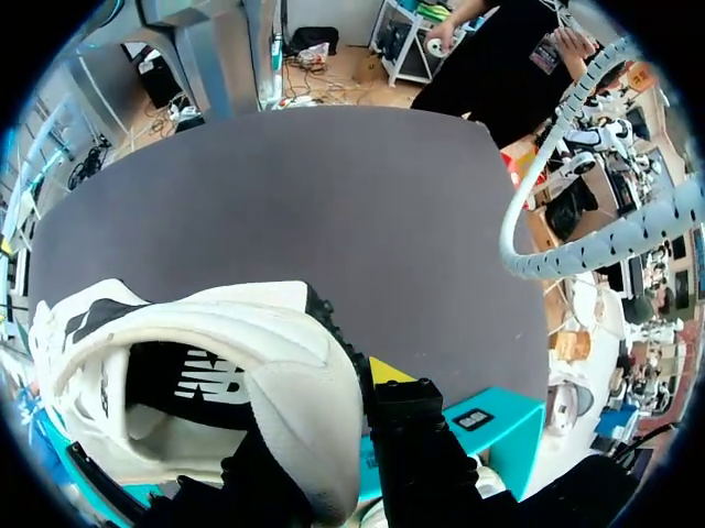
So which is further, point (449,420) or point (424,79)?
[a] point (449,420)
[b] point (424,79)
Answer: b
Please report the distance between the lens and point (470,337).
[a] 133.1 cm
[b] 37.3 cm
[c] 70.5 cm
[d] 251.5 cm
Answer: b
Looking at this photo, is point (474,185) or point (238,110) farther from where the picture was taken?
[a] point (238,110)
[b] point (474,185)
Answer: a
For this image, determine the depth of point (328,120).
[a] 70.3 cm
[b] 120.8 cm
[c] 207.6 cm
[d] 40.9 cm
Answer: d
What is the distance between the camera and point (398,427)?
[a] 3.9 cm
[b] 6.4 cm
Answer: b
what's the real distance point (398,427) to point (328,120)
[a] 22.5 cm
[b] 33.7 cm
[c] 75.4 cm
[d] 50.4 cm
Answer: d
